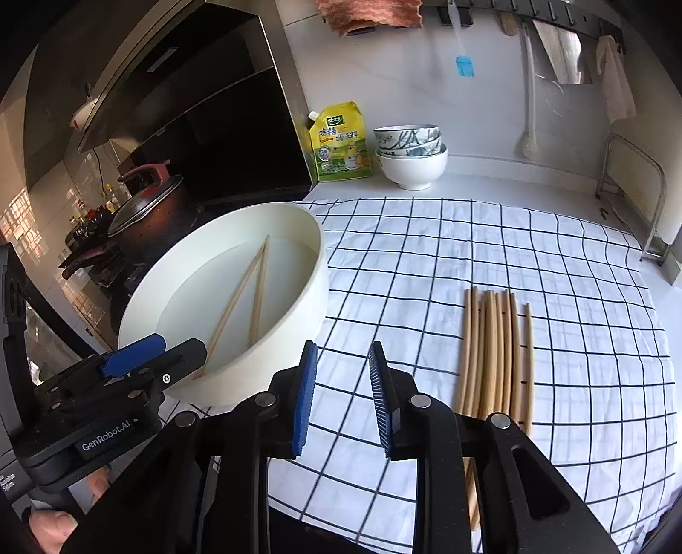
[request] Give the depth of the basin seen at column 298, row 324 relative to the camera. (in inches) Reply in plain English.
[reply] 8.4 inches from the camera.
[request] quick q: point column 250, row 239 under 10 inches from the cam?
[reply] No.
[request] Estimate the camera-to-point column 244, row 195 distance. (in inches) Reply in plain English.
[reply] Its depth is about 24.9 inches.
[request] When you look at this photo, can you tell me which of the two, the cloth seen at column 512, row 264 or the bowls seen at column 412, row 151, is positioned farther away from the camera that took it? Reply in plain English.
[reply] The bowls lies farther out.
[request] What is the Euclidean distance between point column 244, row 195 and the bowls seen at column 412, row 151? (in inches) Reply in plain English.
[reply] About 18.0 inches, straight-line.
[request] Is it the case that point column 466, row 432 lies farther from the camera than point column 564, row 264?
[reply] No.
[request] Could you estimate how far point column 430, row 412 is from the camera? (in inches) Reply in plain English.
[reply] Roughly 2.7 inches.
